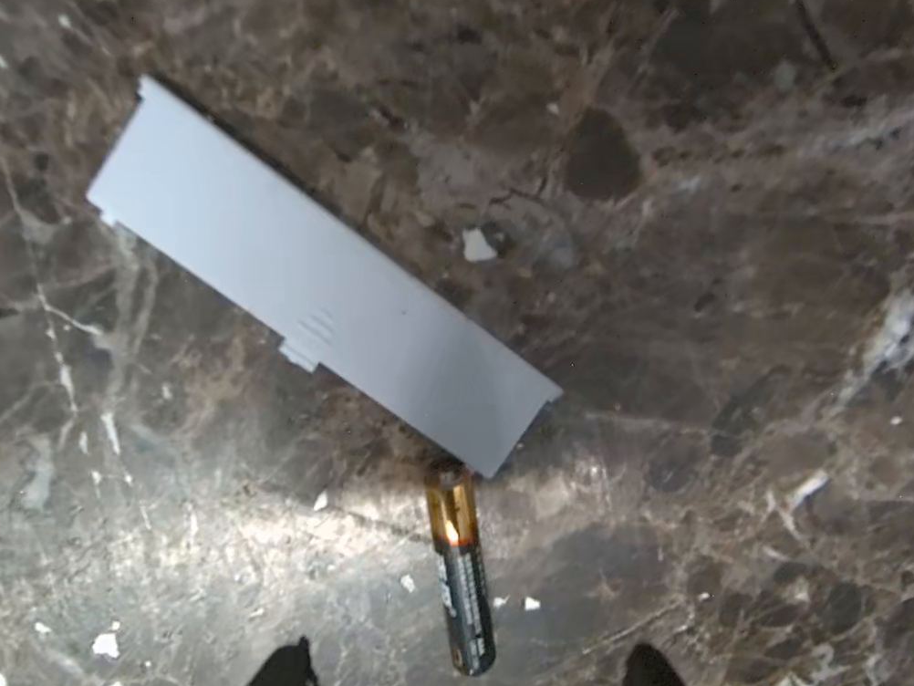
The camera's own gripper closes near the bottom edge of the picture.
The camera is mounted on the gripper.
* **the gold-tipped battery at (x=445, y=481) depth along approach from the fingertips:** 4cm.
